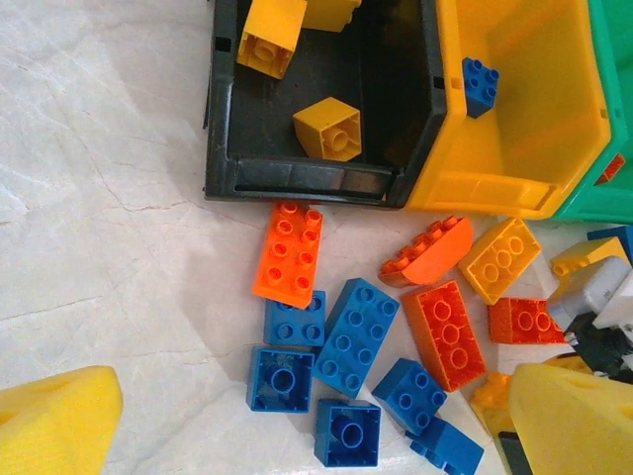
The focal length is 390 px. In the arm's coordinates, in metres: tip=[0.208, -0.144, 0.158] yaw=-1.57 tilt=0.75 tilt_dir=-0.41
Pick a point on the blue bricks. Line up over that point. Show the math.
Blue bricks: at (356, 332)
Going straight down, the gripper lands at: (227, 351)
Gap right in the image ≈ 0.072 m
Gap up in the image ≈ 0.011 m
Image right, in the arm's axes = (cos(yaw), sin(yaw)) = (cos(-1.57), sin(-1.57)) = (0.001, -1.000)
Image up, in the arm's axes = (-sin(yaw), cos(yaw)) = (1.000, 0.001)
Move = gap right * image right + gap up * image up = 0.072 * (0.001, -1.000) + 0.011 * (1.000, 0.001) = (0.011, -0.072) m
Target = tip + move = (0.208, -0.144) + (0.011, -0.072) = (0.219, -0.216) m
Length of the move = sqrt(0.011^2 + (-0.072)^2) = 0.073 m
Lined up to begin with (within 0.02 m)? 0.073 >= 0.02, so no
